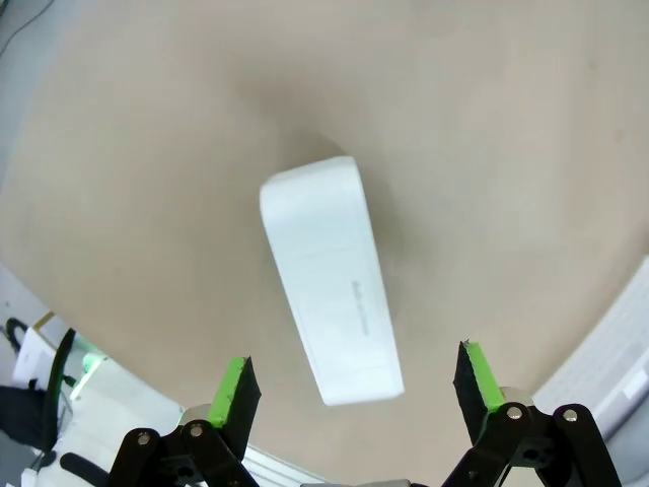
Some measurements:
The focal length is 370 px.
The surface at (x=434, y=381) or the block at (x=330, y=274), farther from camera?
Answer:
I think the surface at (x=434, y=381).
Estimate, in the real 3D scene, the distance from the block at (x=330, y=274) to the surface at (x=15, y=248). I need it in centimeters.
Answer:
Roughly 28.5 cm.
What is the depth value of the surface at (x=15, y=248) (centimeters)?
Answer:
23.6 cm.
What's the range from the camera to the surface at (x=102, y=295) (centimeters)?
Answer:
Its depth is about 25.3 cm.
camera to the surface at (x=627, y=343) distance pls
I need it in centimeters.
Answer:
22.7 cm, roughly.
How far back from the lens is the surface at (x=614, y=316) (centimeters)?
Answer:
Roughly 25.8 cm.
